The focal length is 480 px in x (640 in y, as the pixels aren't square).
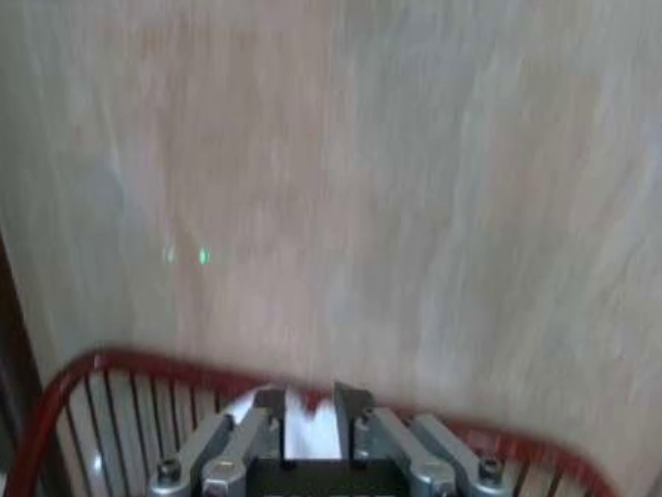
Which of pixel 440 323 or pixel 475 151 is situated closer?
pixel 475 151

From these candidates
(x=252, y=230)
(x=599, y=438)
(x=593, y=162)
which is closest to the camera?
(x=593, y=162)

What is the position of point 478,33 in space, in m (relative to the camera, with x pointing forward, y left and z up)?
(0.241, -0.072, 0.080)

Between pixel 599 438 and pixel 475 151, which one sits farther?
pixel 599 438

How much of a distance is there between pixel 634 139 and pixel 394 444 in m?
0.19

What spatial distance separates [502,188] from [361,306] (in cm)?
10.2

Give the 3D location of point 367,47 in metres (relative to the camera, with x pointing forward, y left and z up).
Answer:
(0.249, -0.018, 0.078)

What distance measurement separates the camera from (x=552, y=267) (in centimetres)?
29.2

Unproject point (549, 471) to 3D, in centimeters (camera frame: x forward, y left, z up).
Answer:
(33.2, -14.5, -11.3)

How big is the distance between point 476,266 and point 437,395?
0.09m

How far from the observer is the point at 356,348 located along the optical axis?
13.16 inches

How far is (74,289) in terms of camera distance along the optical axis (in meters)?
0.34

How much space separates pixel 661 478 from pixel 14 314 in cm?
48.7

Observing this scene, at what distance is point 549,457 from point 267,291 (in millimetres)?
208

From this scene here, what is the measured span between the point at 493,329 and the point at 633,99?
0.12 metres

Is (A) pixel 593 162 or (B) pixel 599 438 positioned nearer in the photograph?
(A) pixel 593 162

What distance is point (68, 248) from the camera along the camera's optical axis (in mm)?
325

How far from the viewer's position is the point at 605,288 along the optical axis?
29.4 cm

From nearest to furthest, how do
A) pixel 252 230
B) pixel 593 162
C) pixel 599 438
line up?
1. pixel 593 162
2. pixel 252 230
3. pixel 599 438

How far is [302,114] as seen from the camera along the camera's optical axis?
0.27m

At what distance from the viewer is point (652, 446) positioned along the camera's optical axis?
1.100 ft

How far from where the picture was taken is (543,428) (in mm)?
345

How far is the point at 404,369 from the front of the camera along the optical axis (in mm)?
337
